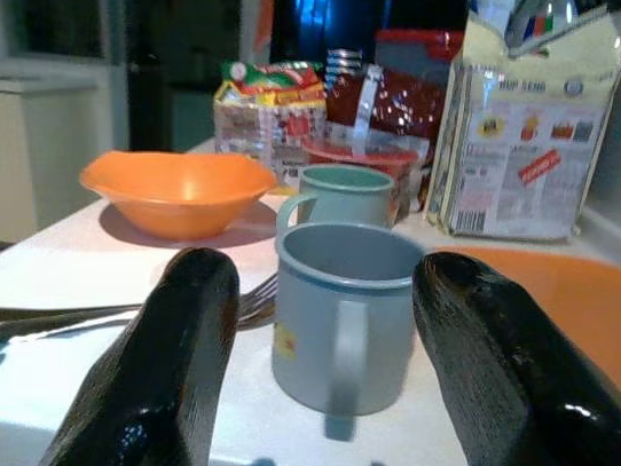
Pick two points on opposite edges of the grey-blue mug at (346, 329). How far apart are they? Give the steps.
Actual size ≈ 10.5 cm
Opposite edges: (343, 415), (351, 225)
Size in the image = √((351 - 343)² + (415 - 225)²) = 190 px
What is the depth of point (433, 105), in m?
0.531
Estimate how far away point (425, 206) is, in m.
0.551
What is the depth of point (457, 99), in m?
0.486
